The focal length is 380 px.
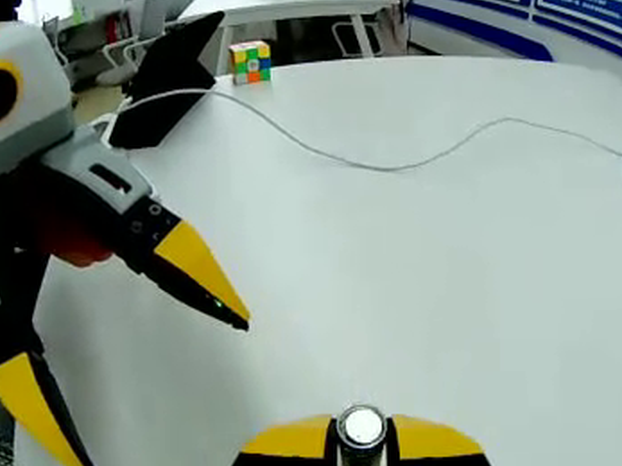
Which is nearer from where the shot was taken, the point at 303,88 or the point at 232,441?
the point at 232,441

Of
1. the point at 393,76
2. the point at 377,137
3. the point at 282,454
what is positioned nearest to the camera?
the point at 282,454

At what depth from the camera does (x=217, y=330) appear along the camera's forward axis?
8.10 inches

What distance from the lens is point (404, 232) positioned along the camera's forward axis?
260 mm

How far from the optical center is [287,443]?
0.082 metres

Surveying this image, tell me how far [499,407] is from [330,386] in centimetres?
8.5

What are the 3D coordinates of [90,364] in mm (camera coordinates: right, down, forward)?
(-133, 76, 188)

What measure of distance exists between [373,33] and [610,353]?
7.858 ft

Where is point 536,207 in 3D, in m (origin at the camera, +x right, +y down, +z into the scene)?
(0.188, -0.023, 0.276)

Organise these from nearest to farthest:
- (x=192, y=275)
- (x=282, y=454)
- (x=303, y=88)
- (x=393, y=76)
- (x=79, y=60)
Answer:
1. (x=282, y=454)
2. (x=192, y=275)
3. (x=303, y=88)
4. (x=393, y=76)
5. (x=79, y=60)

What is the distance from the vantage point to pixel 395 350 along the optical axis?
18.8 centimetres

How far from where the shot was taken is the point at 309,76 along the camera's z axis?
557 mm

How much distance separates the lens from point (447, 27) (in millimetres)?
3157

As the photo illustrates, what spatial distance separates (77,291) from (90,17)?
14.962 feet

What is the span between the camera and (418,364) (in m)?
0.180

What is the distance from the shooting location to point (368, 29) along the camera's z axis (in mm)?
2066

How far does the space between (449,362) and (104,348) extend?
0.647 ft

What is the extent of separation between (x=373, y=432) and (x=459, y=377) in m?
0.087

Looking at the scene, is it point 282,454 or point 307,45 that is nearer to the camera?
point 282,454

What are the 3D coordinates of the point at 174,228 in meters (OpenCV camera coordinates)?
(-0.056, -0.002, 0.148)

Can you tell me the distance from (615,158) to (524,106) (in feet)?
0.519

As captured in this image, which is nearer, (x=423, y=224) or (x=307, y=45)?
(x=423, y=224)

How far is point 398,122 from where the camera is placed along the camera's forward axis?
405 millimetres
